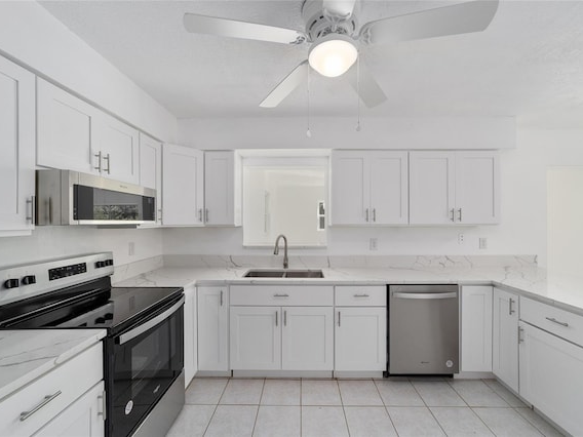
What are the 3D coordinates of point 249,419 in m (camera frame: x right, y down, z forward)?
(-0.28, 1.38, 2.05)

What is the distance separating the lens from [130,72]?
2.07 m

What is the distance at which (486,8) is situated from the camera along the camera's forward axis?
103cm

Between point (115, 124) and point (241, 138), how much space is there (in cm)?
119

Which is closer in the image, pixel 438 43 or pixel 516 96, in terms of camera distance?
pixel 438 43

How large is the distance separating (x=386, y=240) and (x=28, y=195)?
2825mm

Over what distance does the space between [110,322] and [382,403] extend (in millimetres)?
1939

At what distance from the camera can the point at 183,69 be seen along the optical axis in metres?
2.02

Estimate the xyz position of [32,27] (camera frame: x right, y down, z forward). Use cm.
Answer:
(-119, -88, 139)

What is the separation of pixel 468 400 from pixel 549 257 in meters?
2.03

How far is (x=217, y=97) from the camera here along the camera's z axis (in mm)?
2494

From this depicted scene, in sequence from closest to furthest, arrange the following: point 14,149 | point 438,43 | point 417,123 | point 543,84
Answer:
point 14,149, point 438,43, point 543,84, point 417,123

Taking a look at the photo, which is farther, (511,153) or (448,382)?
(511,153)

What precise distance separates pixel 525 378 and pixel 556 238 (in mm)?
2016

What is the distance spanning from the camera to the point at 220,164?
293cm

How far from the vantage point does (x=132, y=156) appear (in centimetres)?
220

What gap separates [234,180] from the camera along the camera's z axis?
9.59ft

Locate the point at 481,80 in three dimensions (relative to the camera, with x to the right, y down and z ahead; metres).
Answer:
(1.40, -1.01, 2.13)

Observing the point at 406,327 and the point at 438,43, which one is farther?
the point at 406,327

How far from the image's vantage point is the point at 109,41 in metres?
1.71

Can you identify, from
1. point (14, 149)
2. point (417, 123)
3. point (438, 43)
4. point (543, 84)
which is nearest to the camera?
point (14, 149)

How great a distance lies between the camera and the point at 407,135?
2870 millimetres

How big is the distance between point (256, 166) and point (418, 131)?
5.61 feet
